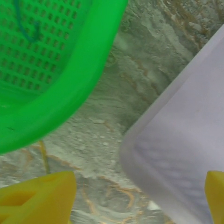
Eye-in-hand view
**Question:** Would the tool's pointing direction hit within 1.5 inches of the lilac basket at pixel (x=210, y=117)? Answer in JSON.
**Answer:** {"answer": false}

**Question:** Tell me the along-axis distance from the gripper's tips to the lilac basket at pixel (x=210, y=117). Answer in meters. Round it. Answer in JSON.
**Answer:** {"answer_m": 0.12}

